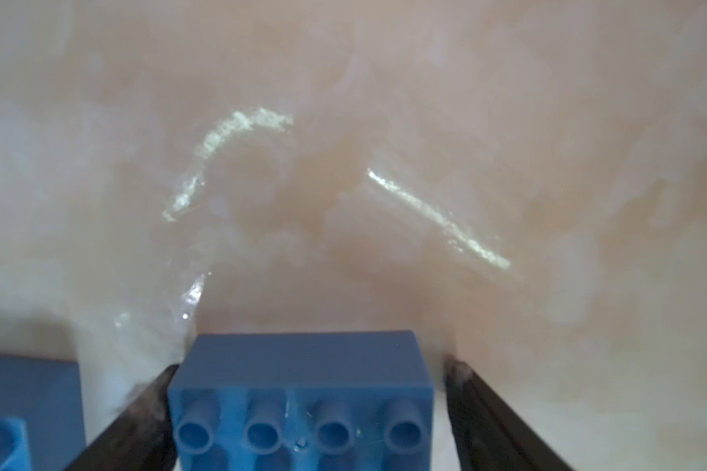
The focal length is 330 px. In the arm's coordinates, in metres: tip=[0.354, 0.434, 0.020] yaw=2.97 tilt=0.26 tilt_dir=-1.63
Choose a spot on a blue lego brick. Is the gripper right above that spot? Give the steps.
Blue lego brick: at (301, 401)
Spot straight below the gripper: (310, 390)
Error right in the image ≈ -0.002 m
Error up in the image ≈ 0.011 m (measured parallel to the ground, though from here the point appears below the landing spot)
Image right, in the arm's axes = (cos(yaw), sin(yaw)) = (cos(2.97), sin(2.97)) = (-0.985, 0.171)
Image up, in the arm's axes = (-sin(yaw), cos(yaw)) = (-0.171, -0.985)
Move = error right × image right + error up × image up = -0.002 × (-0.985, 0.171) + 0.011 × (-0.171, -0.985) = (0.000, -0.011) m
Target = tip + move = (0.354, 0.434) + (0.000, -0.011) = (0.354, 0.423) m
Distance to move = √(0.000² + (-0.011)²) = 0.011 m
Lined up (within 0.02 m)? 0.011 < 0.02, so yes
